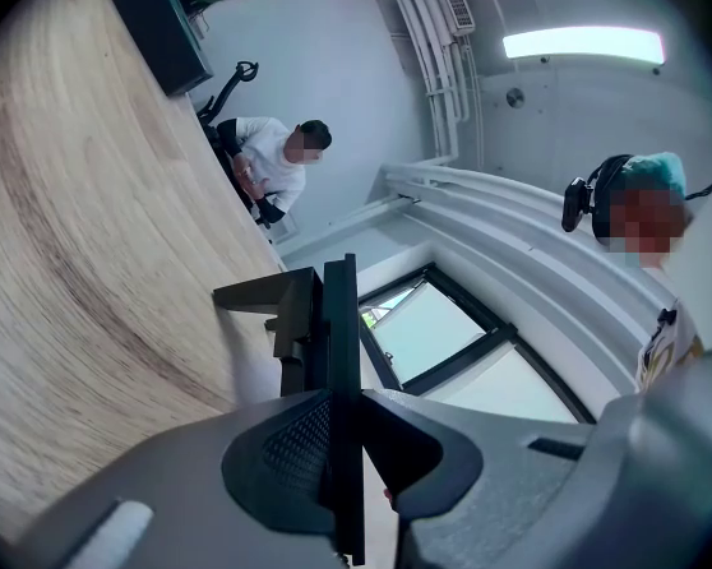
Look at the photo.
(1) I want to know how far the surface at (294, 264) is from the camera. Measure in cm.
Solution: 206.0
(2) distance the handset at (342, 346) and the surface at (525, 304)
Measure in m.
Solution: 1.288
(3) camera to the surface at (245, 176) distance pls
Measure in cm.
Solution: 79.8
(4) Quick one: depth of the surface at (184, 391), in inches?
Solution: 2.9
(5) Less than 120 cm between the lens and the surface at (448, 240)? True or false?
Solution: False
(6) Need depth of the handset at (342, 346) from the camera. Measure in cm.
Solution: 10.8
